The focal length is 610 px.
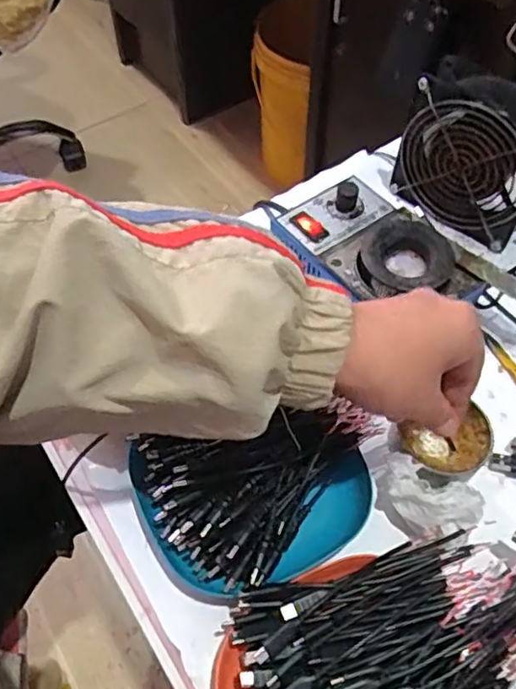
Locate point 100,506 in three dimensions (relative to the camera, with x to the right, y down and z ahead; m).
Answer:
(-0.105, 0.108, 0.404)

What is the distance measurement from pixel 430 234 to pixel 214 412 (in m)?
0.273

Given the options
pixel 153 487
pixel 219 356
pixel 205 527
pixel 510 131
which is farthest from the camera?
pixel 510 131

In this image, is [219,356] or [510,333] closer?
[219,356]

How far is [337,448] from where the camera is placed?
383mm

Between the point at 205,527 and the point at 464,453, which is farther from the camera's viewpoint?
the point at 464,453

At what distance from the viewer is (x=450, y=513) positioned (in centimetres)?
36.8

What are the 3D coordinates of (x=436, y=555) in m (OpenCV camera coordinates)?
(0.101, 0.120, 0.353)

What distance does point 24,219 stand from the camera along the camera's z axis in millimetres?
264

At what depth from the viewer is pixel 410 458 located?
394 mm

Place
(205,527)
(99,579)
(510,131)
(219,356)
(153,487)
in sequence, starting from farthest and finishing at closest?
(99,579)
(510,131)
(153,487)
(205,527)
(219,356)

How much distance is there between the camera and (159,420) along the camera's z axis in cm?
29.6

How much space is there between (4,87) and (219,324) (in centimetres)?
146.2

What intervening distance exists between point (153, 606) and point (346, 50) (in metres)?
0.784

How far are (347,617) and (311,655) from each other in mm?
29

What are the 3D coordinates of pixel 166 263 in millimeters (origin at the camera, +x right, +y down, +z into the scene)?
(-42, -37, 278)

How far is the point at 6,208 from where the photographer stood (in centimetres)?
26.6

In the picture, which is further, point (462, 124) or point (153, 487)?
point (462, 124)

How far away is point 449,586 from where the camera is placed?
34.2 centimetres

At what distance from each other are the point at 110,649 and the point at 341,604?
1.973ft

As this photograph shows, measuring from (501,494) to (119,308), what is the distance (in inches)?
11.61

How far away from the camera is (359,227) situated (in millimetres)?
495

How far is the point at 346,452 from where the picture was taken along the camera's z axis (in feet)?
1.270
